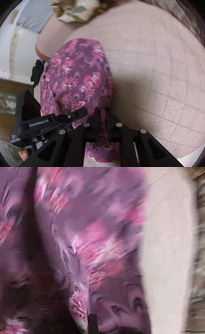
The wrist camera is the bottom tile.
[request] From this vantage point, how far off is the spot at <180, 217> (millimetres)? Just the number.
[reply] 332
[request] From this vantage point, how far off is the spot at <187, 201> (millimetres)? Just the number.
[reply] 379
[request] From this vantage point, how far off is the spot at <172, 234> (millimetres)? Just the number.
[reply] 295
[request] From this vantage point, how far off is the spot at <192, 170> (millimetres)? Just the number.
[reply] 400
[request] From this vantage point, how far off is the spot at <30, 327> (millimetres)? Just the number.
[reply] 104
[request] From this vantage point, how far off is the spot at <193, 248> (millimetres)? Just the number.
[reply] 389
